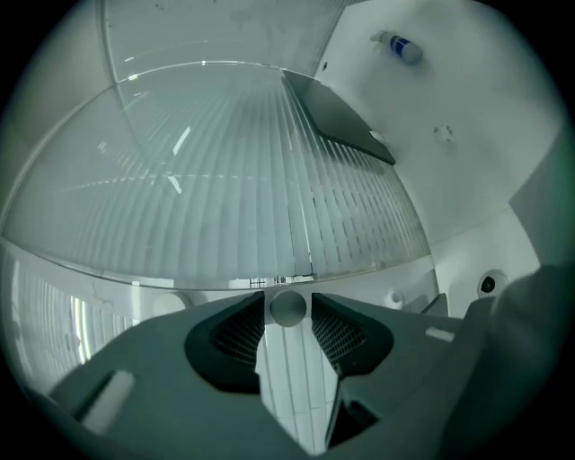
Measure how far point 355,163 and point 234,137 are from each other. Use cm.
25.8
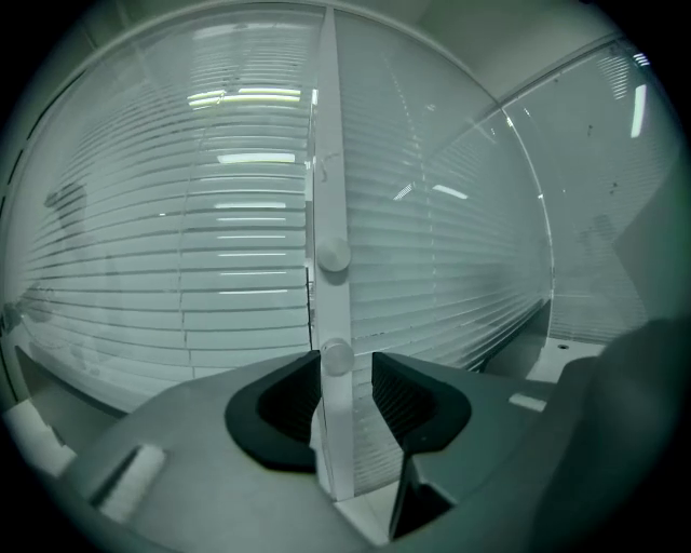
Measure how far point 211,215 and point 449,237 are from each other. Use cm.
32.9
